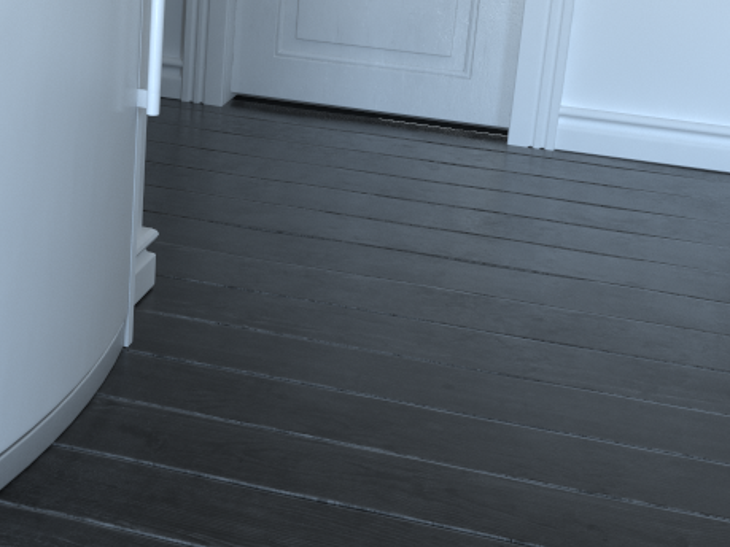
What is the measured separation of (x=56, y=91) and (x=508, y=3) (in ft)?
7.03

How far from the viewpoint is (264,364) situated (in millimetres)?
2358

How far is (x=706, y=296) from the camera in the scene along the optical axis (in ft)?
9.41

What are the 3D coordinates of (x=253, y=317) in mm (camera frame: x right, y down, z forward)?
(-202, 79, 2540)

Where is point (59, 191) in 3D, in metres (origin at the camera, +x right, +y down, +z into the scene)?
(-0.42, -0.11, 1.88)

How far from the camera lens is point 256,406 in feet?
7.26

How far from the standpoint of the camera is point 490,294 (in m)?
2.76

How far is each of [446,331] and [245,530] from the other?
2.59 ft

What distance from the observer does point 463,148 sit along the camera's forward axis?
3723 millimetres

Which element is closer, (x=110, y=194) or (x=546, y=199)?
(x=110, y=194)

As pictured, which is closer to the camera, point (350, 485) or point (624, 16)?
point (350, 485)

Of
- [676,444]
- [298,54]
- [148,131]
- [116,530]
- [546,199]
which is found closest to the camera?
[116,530]

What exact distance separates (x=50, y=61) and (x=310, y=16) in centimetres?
214

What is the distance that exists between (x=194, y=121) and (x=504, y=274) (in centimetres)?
120

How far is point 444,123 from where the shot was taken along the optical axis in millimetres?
4033

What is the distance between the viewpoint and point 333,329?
2522mm

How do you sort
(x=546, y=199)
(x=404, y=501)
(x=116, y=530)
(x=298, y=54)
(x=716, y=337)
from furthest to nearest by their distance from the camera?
(x=298, y=54) > (x=546, y=199) > (x=716, y=337) > (x=404, y=501) > (x=116, y=530)

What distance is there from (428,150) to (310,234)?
0.78 meters

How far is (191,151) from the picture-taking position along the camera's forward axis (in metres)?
3.47

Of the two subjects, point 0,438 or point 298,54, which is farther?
point 298,54

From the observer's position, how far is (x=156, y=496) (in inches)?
76.0

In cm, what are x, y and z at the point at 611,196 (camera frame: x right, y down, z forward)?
(58, -19, 343)

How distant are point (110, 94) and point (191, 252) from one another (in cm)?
83
